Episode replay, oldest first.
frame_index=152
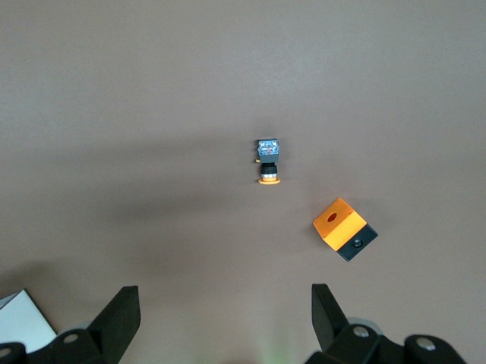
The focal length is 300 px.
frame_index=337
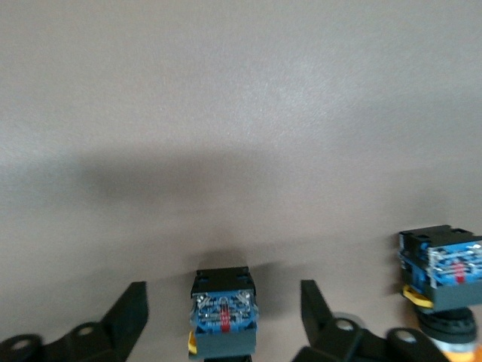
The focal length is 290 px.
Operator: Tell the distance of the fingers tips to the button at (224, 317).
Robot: 1.7 cm
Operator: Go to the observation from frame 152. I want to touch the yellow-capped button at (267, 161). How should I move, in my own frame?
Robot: 5.3 cm right, then 5.8 cm up, then 34.7 cm forward
